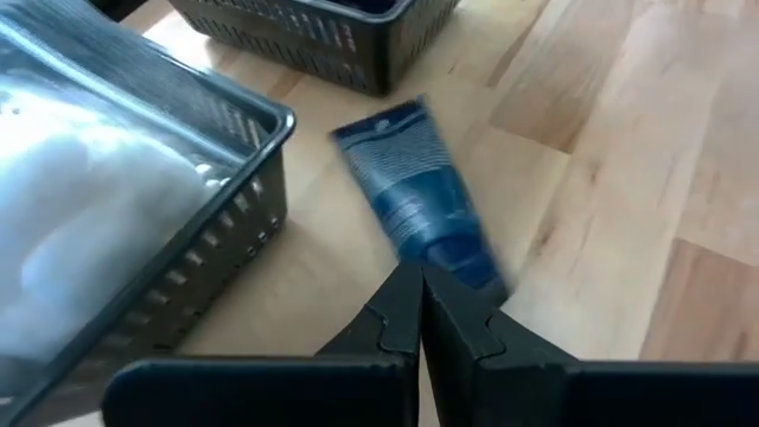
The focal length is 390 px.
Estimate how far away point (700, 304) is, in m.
0.13
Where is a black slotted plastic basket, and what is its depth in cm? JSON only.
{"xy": [351, 46], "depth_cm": 15.5}
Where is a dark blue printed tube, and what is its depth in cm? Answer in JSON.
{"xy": [396, 155], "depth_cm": 14.9}
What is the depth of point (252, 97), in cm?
11.8
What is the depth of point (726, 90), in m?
0.17
